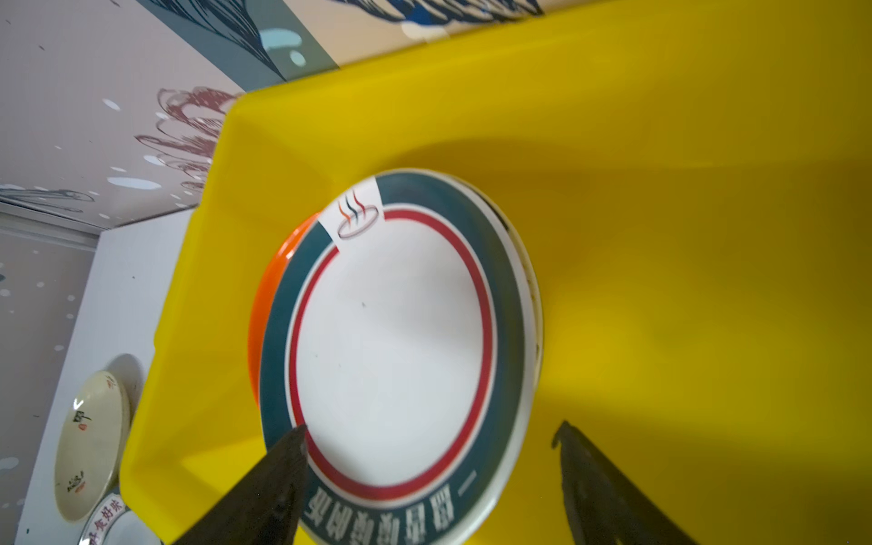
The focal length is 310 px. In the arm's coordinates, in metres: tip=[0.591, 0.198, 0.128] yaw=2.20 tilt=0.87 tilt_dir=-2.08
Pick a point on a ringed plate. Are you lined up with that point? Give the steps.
Ringed plate: pixel (396, 340)
Going straight down, the gripper lands at: (473, 426)
Error right in the picture ≈ -0.046 m
Error up in the picture ≈ 0.035 m
Picture right, in the arm's axes = (cos(yaw), sin(yaw)) = (cos(2.20), sin(2.20)) = (-0.589, 0.808)
Picture up, in the arm's axes = (-sin(yaw), cos(yaw)) = (-0.808, -0.589)
Move = error right × picture right + error up × picture up = -0.046 × (-0.589, 0.808) + 0.035 × (-0.808, -0.589) = (-0.001, -0.058) m
New position = tip + move = (0.591, 0.198) + (-0.001, -0.058) = (0.590, 0.140) m
Distance to move = √((-0.001)² + (-0.058)²) = 0.058 m
Lined up (within 0.02 m)? 0.058 ≥ 0.02, so no
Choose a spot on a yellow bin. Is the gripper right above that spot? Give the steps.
Yellow bin: pixel (661, 235)
Going straight down, the gripper lands at: (473, 426)
Error right in the picture ≈ 0.089 m
Error up in the picture ≈ 0.086 m
Picture right, in the arm's axes = (cos(yaw), sin(yaw)) = (cos(2.20), sin(2.20)) = (-0.589, 0.808)
Picture up, in the arm's axes = (-sin(yaw), cos(yaw)) = (-0.808, -0.589)
Move = error right × picture right + error up × picture up = 0.089 × (-0.589, 0.808) + 0.086 × (-0.808, -0.589) = (-0.122, 0.021) m
New position = tip + move = (0.591, 0.198) + (-0.122, 0.021) = (0.469, 0.219) m
Distance to move = √((-0.122)² + 0.021²) = 0.124 m
Lined up (within 0.02 m)? 0.124 ≥ 0.02, so no
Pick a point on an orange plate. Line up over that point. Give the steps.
Orange plate: pixel (264, 302)
Going straight down, the gripper lands at: (473, 426)
Error right in the picture ≈ -0.153 m
Error up in the picture ≈ 0.062 m
Picture right, in the arm's axes = (cos(yaw), sin(yaw)) = (cos(2.20), sin(2.20)) = (-0.589, 0.808)
Picture up, in the arm's axes = (-sin(yaw), cos(yaw)) = (-0.808, -0.589)
Move = error right × picture right + error up × picture up = -0.153 × (-0.589, 0.808) + 0.062 × (-0.808, -0.589) = (0.040, -0.160) m
New position = tip + move = (0.591, 0.198) + (0.040, -0.160) = (0.631, 0.038) m
Distance to move = √(0.040² + (-0.160)²) = 0.165 m
Already lined up (within 0.02 m)? 0.165 ≥ 0.02, so no
